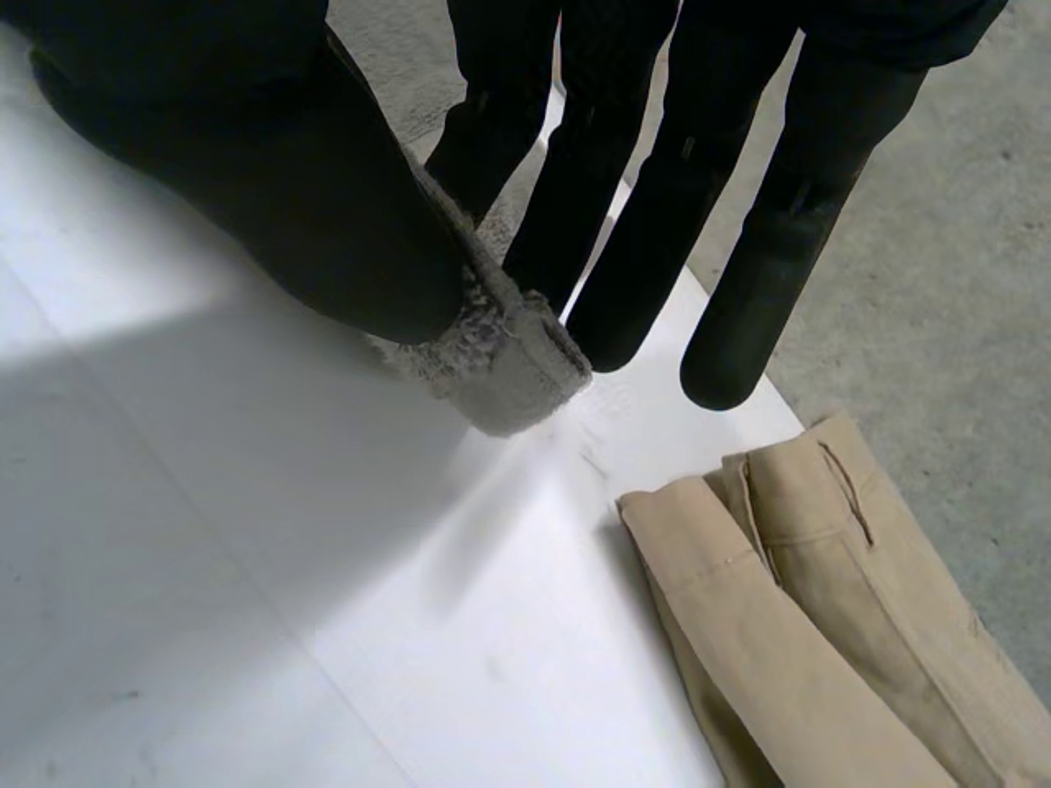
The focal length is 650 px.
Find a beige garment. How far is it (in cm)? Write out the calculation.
Location: (808, 710)
Endpoints: (724, 694), (810, 623)
Apparent span = √((810 - 724)² + (694 - 623)²) = 112 px
Real span ≈ 3.7 cm
Distance = focal length · real span / apparent span = 650 · 3.7 / 112 = 21.5 cm
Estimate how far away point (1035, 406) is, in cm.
54.6
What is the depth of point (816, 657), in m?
0.21
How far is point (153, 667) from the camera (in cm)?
12.2
